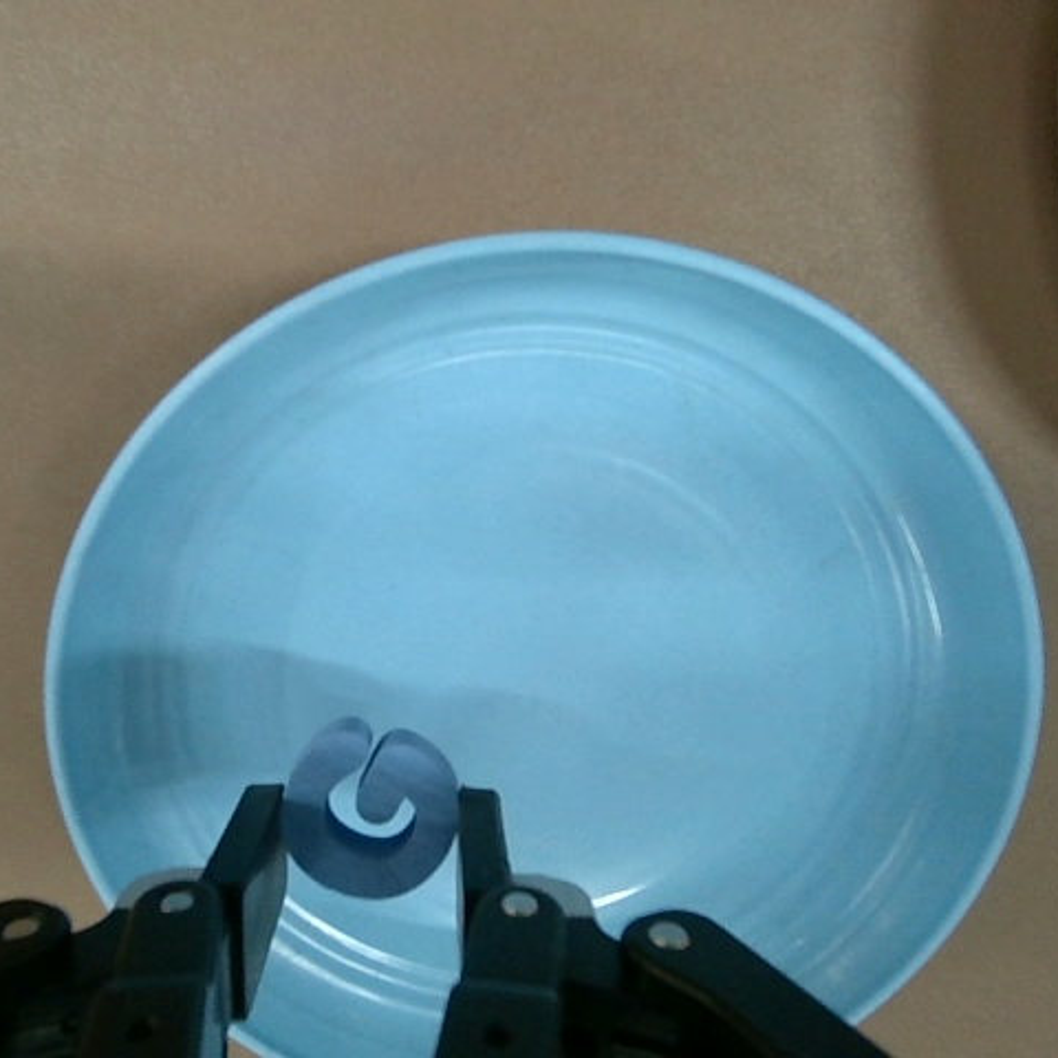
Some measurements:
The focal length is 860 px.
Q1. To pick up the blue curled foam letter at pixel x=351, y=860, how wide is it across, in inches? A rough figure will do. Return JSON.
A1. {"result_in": 1}

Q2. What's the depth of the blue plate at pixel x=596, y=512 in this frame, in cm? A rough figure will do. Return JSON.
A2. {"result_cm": 18}

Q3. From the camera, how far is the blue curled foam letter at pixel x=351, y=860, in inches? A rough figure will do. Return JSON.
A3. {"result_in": 6}

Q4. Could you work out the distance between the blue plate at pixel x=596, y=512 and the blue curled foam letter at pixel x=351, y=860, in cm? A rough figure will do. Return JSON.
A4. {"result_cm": 8}

